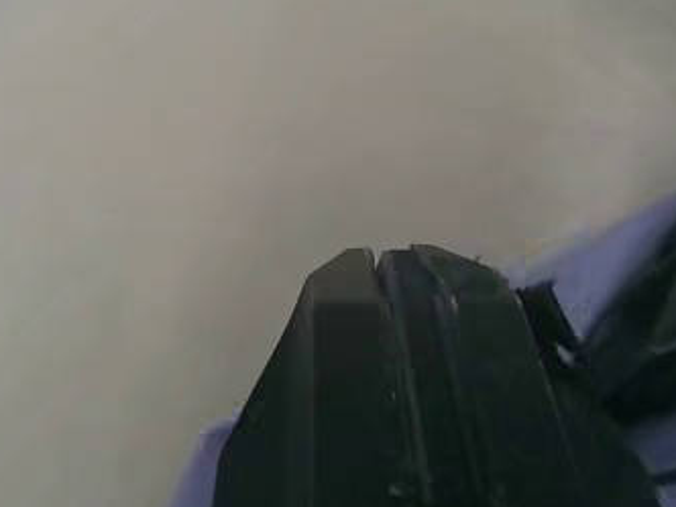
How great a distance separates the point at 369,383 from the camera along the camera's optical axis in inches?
2.58

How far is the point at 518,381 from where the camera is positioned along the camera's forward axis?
0.066 meters

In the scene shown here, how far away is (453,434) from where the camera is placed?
0.062 meters

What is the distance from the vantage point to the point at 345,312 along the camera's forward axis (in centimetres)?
7.3

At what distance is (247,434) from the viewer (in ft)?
0.227

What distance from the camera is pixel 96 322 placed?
0.414 feet

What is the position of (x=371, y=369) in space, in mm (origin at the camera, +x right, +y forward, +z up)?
(3, 67, -9)

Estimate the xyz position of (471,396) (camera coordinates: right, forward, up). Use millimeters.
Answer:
(11, 65, -11)

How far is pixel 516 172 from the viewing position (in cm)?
13.0

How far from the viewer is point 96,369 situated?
122 millimetres

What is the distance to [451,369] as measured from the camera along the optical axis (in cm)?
6.7

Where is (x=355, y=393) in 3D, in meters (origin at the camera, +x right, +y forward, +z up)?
(0.001, 0.064, -0.011)
